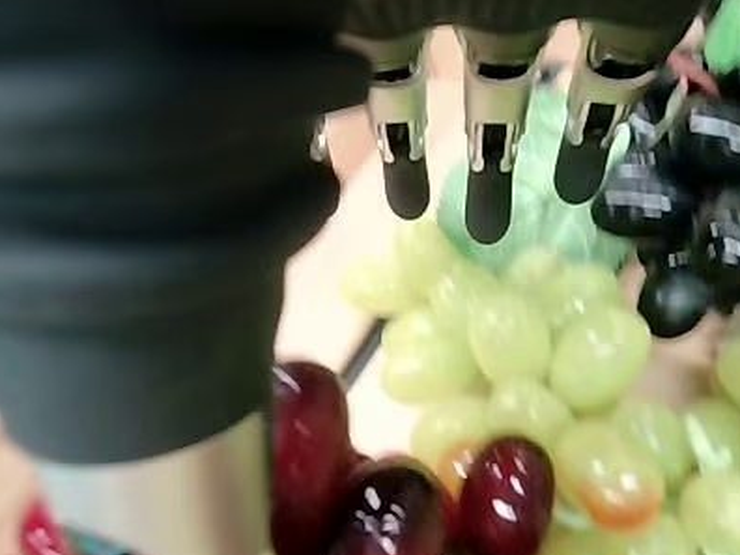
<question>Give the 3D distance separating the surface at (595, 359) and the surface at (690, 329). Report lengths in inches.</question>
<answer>It comes to 2 in.</answer>
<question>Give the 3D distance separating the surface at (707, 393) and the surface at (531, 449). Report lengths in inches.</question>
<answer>It comes to 3 in.</answer>
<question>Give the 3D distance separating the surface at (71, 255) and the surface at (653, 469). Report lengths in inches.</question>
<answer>It comes to 5 in.</answer>
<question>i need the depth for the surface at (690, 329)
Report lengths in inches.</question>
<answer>Around 7 in.</answer>
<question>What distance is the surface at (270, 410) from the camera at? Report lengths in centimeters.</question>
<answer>About 7 cm.</answer>
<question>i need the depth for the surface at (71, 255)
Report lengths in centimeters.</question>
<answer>About 5 cm from the camera.</answer>
